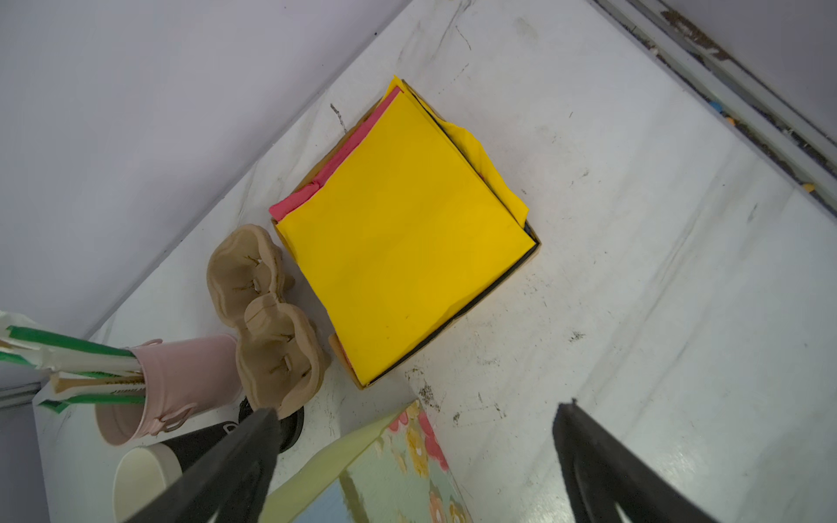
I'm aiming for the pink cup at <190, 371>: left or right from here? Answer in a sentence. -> Compared with the jaws, the pink cup at <190, 371> is off to the left.
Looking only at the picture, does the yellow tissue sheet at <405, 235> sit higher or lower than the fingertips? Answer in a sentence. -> The yellow tissue sheet at <405, 235> is higher in the picture.
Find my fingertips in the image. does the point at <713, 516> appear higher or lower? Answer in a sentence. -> In the image, the point at <713, 516> appears lower than the fingertips.
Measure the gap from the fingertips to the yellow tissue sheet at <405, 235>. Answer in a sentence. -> The distance separating the yellow tissue sheet at <405, 235> from the fingertips is 0.207 m.
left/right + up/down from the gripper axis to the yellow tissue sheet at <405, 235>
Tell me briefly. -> You'd move 0.005 m left and 0.029 m down.
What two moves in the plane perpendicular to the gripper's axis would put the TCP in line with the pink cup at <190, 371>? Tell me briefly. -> Move the gripper 0.254 m left and 0.179 m down.
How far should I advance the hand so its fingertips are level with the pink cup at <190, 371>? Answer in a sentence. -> Along the gripper's pointing direction, the pink cup at <190, 371> lies ahead of the fingertips by 0.184 m.
